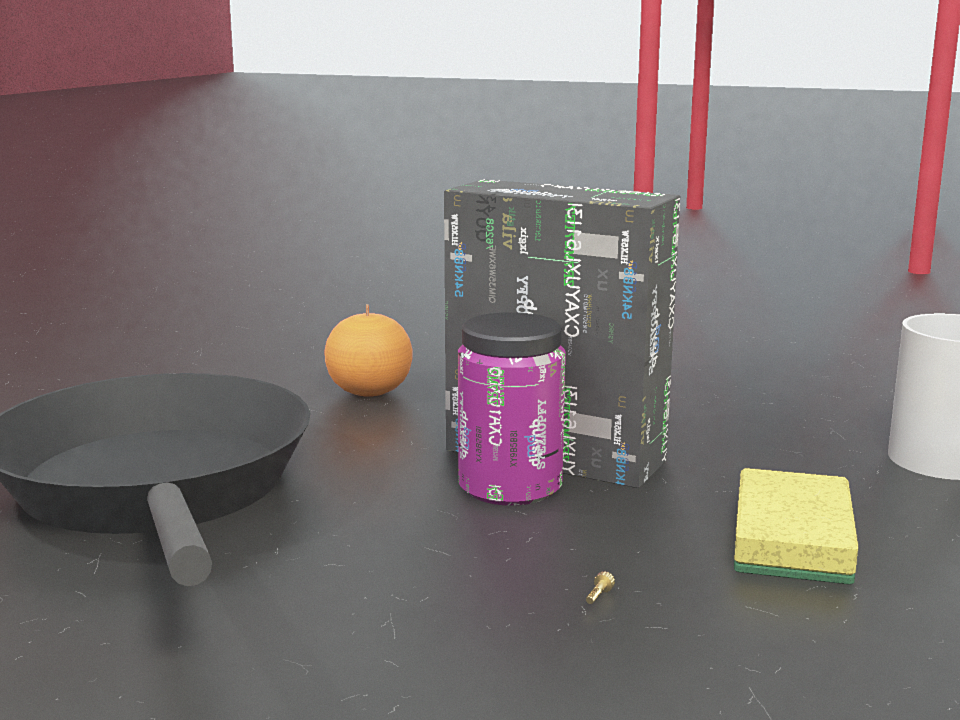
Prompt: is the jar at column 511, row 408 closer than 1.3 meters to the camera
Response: Yes

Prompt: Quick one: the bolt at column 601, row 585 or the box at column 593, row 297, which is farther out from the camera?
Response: box

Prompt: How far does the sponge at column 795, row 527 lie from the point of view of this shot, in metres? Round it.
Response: 0.74

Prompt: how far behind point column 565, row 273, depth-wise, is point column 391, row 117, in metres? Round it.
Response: 2.71

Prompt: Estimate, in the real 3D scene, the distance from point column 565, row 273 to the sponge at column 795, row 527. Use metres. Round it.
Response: 0.24

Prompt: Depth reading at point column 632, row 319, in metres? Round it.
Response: 0.83

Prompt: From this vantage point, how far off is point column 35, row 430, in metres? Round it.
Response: 0.91

